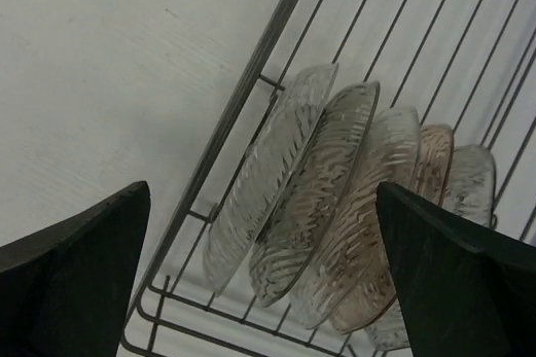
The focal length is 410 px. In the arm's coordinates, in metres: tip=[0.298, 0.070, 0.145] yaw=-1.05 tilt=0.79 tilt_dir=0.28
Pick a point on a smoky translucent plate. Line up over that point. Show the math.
Smoky translucent plate: pixel (277, 149)
Going straight down, the gripper lands at: (213, 146)
Offset right in the picture: about 0.019 m
Offset up in the picture: about 0.010 m
Picture right, in the arm's axes = (cos(yaw), sin(yaw)) = (cos(-1.05), sin(-1.05)) = (0.498, -0.867)
Picture up, in the arm's axes = (-sin(yaw), cos(yaw)) = (0.867, 0.498)
Move = offset right * picture right + offset up * picture up = 0.019 * (0.498, -0.867) + 0.010 * (0.867, 0.498) = (0.018, -0.011) m
New position = tip + move = (0.298, 0.070) + (0.018, -0.011) = (0.316, 0.059) m
Length of the move = sqrt(0.018^2 + (-0.011)^2) = 0.021 m
Lined up before the move (within 0.02 m)? 0.021 >= 0.02, so no
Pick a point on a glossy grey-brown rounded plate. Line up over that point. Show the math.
Glossy grey-brown rounded plate: pixel (284, 247)
Going straight down, the gripper lands at: (213, 146)
Offset right in the picture: about 0.023 m
Offset up in the picture: about -0.041 m
Picture right, in the arm's axes = (cos(yaw), sin(yaw)) = (cos(-1.05), sin(-1.05)) = (0.498, -0.867)
Picture up, in the arm's axes = (-sin(yaw), cos(yaw)) = (0.867, 0.498)
Move = offset right * picture right + offset up * picture up = 0.023 * (0.498, -0.867) + (-0.041) * (0.867, 0.498) = (-0.024, -0.040) m
New position = tip + move = (0.298, 0.070) + (-0.024, -0.040) = (0.274, 0.030) m
Length of the move = sqrt((-0.024)^2 + (-0.040)^2) = 0.047 m
Lined up before the move (within 0.02 m)? 0.047 >= 0.02, so no
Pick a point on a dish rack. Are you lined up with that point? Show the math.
Dish rack: pixel (480, 35)
Going straight down, the gripper lands at: (213, 146)
Offset right in the picture: about 0.231 m
Offset up in the picture: about 0.089 m
Picture right, in the arm's axes = (cos(yaw), sin(yaw)) = (cos(-1.05), sin(-1.05)) = (0.498, -0.867)
Picture up, in the arm's axes = (-sin(yaw), cos(yaw)) = (0.867, 0.498)
Move = offset right * picture right + offset up * picture up = 0.231 * (0.498, -0.867) + 0.089 * (0.867, 0.498) = (0.192, -0.156) m
New position = tip + move = (0.298, 0.070) + (0.192, -0.156) = (0.490, -0.086) m
Length of the move = sqrt(0.192^2 + (-0.156)^2) = 0.247 m
Lined up (within 0.02 m)? 0.247 >= 0.02, so no
